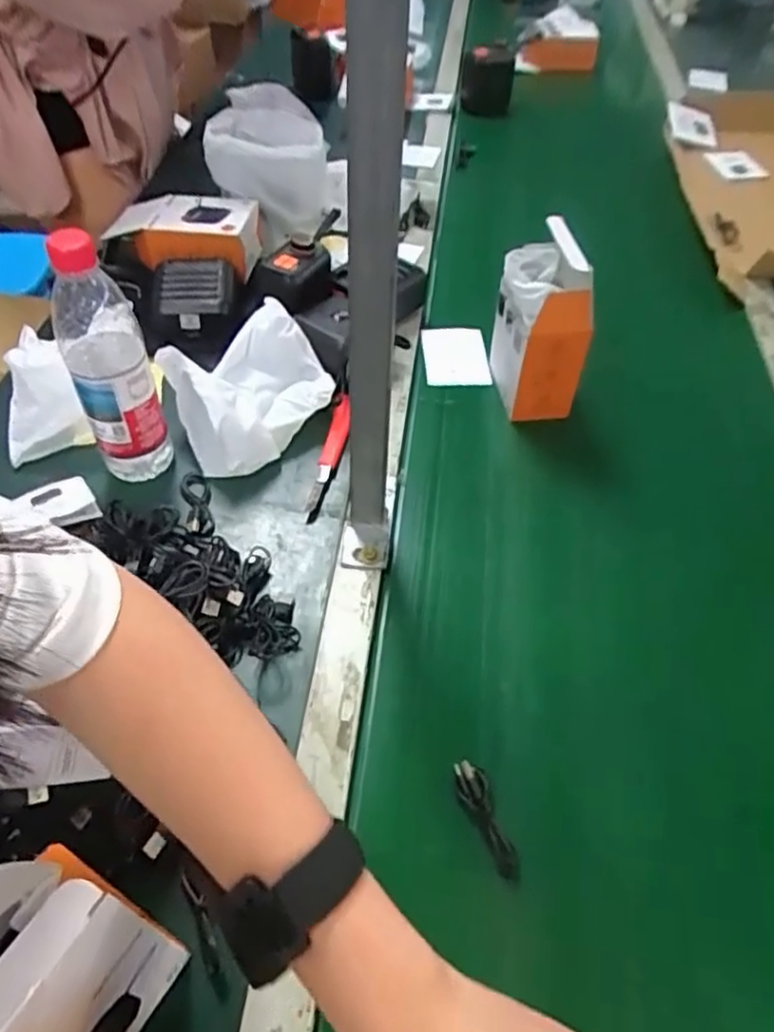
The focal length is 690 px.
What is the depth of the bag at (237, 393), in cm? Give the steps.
Opposite edges: (190, 447), (332, 378)
Actual span ≈ 15.4 cm
Span in pixels = √((332 − 190)² + (447 − 378)²) = 158 px
Depth = focal length × actual span / span in pixels = 690 × 15.4 / 158 = 67.3 cm
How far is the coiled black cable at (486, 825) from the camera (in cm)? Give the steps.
Opposite edges: (462, 760), (511, 882)
Actual span ≈ 8.8 cm
Span in pixels = √((511 − 462)² + (882 − 760)²) = 131 px
Depth = focal length × actual span / span in pixels = 690 × 8.8 / 131 = 46.4 cm
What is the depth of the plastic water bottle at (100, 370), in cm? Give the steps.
Opposite edges: (59, 228), (151, 480)
Actual span ≈ 22.6 cm
Span in pixels = √((151 − 59)² + (480 − 228)²) = 268 px
Depth = focal length × actual span / span in pixels = 690 × 22.6 / 268 = 58.2 cm
